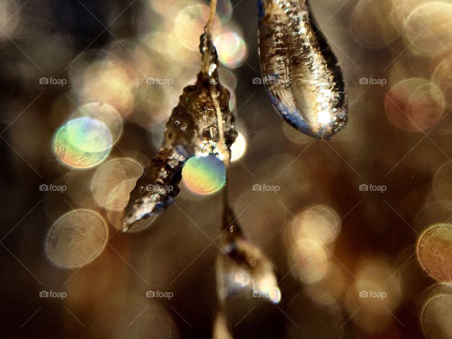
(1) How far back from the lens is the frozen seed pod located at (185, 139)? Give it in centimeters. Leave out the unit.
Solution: 3.1
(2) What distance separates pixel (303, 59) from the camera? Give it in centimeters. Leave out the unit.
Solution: 2.6
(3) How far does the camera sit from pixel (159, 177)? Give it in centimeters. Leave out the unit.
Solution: 2.9
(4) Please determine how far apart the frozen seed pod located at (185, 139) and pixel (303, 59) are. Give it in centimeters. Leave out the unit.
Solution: 0.9
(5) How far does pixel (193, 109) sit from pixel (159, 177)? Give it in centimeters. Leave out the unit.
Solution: 0.5
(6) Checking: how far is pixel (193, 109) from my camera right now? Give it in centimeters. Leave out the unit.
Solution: 3.1
